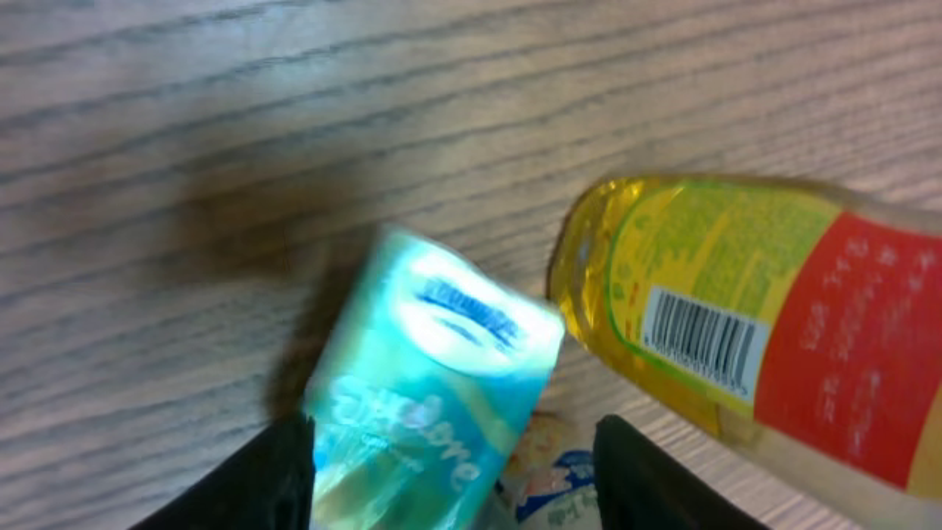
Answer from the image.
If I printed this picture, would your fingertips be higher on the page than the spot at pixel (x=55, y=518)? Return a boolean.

True.

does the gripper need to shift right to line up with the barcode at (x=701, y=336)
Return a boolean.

True

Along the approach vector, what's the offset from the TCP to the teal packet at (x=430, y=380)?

2.3 centimetres.

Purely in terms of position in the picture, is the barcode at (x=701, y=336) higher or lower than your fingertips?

Higher.

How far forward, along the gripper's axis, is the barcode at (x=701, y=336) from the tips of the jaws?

1.7 centimetres.

